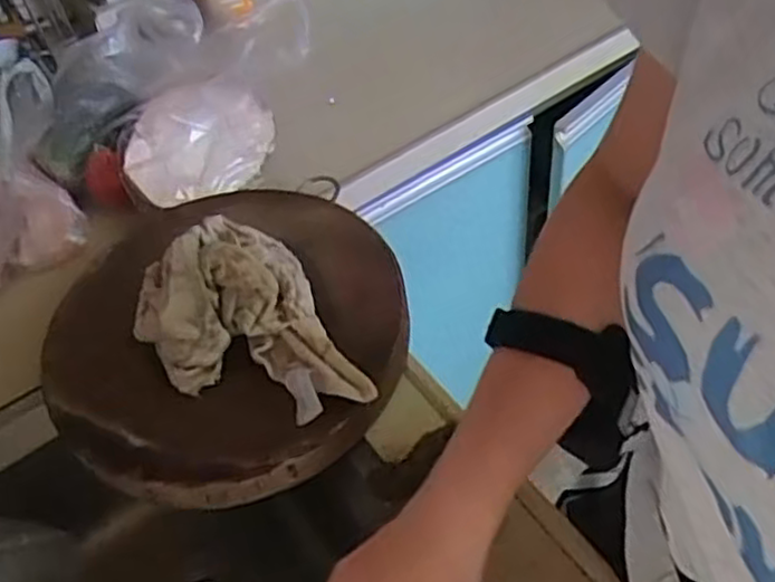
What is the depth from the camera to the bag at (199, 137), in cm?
78.7
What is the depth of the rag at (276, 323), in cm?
61.4
